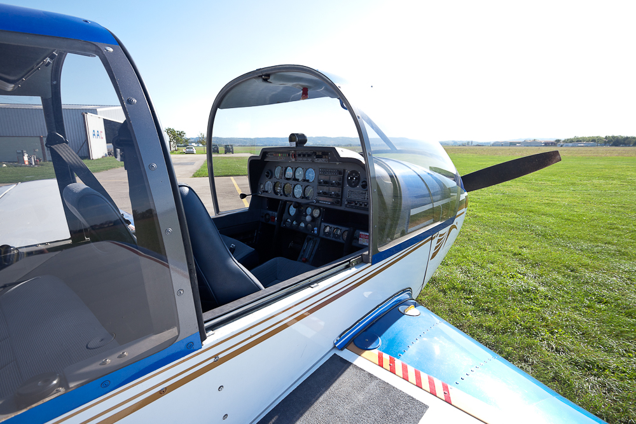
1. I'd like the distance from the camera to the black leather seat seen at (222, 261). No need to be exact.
About 1.5 m.
